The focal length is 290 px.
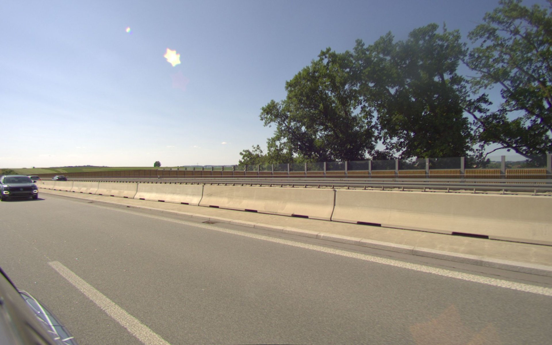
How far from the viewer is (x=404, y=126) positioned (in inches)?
958

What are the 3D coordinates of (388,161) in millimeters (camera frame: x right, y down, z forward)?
(12390, -1001, 30514)

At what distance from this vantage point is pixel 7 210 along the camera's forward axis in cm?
1308

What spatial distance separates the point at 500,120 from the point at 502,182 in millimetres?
14644

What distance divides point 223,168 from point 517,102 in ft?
103

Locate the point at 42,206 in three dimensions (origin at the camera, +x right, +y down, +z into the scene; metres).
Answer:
(-11.87, 1.74, 14.84)

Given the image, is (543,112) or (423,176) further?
(543,112)

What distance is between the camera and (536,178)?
51.8ft

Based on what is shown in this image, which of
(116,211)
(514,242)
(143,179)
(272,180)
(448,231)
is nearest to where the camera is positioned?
(514,242)

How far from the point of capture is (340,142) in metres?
29.7

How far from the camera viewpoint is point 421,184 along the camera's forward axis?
1831cm

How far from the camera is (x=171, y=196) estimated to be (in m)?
13.1

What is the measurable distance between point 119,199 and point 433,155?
22.7m

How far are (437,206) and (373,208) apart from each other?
1359mm

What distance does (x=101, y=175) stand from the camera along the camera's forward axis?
2364 inches

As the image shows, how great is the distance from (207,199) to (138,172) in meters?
42.3

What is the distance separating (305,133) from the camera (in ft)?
101

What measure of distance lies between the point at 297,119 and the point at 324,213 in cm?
2271

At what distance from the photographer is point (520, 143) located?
26.3 m

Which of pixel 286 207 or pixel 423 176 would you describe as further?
pixel 423 176

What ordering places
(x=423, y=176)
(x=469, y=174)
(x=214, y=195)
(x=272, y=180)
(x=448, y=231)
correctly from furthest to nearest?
(x=272, y=180) > (x=423, y=176) > (x=469, y=174) > (x=214, y=195) > (x=448, y=231)

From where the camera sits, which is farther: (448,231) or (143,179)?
(143,179)

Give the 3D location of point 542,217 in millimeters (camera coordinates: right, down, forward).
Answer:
(4694, 777, 4973)
